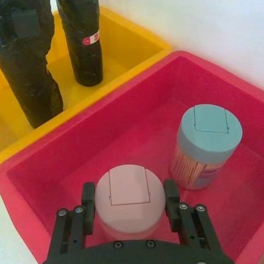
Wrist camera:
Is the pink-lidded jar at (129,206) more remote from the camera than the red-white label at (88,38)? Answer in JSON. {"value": false}
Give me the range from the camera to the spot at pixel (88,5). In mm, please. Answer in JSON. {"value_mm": 247}
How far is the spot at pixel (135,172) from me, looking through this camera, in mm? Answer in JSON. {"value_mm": 165}
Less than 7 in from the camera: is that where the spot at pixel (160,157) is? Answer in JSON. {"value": false}
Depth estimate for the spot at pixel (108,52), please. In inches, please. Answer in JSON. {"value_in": 14.1}
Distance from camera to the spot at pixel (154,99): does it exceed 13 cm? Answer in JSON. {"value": true}
